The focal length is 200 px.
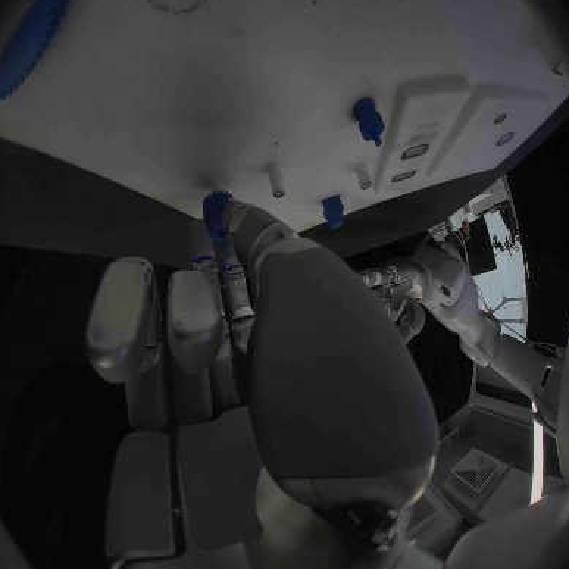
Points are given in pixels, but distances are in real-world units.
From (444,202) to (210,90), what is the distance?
0.42 meters

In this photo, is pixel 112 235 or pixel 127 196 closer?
pixel 127 196

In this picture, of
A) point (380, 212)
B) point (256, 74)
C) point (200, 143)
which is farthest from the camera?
point (380, 212)

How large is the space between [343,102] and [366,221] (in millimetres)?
245

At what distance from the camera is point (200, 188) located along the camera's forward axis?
0.12 meters

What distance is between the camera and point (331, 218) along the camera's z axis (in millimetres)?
194

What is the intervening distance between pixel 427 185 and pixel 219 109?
0.860ft

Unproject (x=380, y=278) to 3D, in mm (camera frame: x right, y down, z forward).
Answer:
(140, -7, 272)

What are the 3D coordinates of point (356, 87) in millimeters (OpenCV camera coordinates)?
(38, -82, 80)

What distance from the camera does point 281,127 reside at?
3.81 inches

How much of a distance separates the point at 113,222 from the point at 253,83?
0.434 feet

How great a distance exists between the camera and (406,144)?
11.8 centimetres

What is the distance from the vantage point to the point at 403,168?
0.15m

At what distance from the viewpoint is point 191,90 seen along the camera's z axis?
0.06 metres

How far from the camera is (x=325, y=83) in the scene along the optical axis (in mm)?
75

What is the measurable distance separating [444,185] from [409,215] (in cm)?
11.4

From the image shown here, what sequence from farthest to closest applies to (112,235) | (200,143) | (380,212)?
(380,212)
(112,235)
(200,143)

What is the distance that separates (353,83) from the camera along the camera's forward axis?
3.02 inches

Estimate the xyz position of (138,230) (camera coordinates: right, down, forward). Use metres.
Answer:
(-0.124, -0.038, 0.139)

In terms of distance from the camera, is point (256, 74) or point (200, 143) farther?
point (200, 143)

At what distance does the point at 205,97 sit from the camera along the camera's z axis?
6.7 cm

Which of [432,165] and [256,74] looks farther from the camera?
[432,165]
